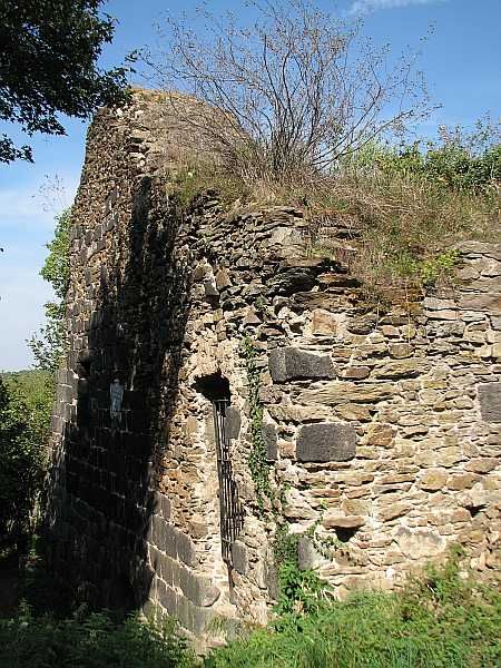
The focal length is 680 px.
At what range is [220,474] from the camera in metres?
6.38

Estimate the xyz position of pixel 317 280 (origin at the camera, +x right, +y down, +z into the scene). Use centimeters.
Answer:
(51, -41, 510)

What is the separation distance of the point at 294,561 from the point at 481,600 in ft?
4.26

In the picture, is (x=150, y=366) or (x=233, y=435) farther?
(x=150, y=366)

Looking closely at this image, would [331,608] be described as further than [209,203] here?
No

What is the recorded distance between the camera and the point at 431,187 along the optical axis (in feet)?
22.2

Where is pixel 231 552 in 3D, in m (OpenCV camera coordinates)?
(-0.18, 1.98, 6.10)

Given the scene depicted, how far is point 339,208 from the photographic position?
559cm

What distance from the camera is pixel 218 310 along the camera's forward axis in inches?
241

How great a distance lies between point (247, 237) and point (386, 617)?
3029 mm

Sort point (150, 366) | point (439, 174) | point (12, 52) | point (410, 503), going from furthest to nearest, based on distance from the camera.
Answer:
point (439, 174)
point (150, 366)
point (12, 52)
point (410, 503)

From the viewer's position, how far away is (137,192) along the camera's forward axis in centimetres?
811

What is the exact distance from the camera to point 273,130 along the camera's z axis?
6.72 metres

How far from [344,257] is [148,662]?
3.29 metres

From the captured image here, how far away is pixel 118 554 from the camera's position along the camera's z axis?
8094 mm

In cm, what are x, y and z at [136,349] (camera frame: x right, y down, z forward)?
(-134, 18, 795)

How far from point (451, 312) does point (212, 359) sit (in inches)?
83.7

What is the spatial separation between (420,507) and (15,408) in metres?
10.9

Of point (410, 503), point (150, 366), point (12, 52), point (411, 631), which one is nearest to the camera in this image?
point (411, 631)

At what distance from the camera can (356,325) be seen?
507cm

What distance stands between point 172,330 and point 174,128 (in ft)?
8.46

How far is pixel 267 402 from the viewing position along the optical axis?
5207 millimetres

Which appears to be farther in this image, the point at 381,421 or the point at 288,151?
the point at 288,151
